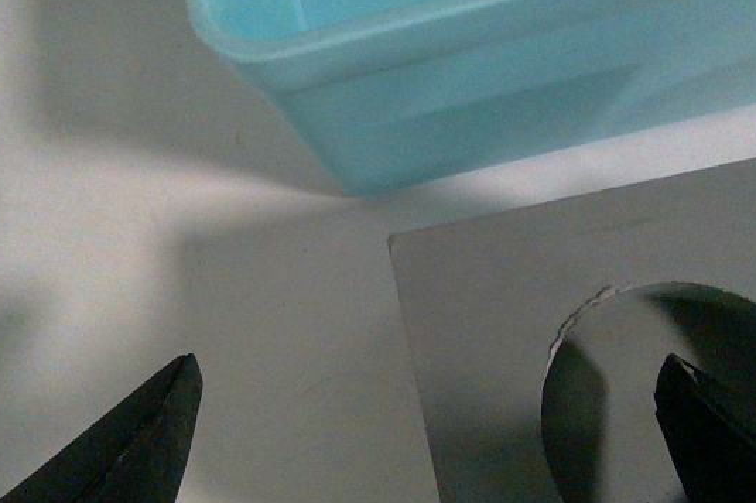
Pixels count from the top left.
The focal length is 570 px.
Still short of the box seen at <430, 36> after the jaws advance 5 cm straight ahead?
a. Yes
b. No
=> b
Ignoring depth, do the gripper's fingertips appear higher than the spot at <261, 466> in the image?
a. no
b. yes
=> b
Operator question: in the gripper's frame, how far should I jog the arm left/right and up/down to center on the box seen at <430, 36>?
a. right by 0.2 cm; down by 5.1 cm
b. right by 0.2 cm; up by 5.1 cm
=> b
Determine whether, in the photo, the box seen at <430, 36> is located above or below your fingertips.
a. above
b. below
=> a
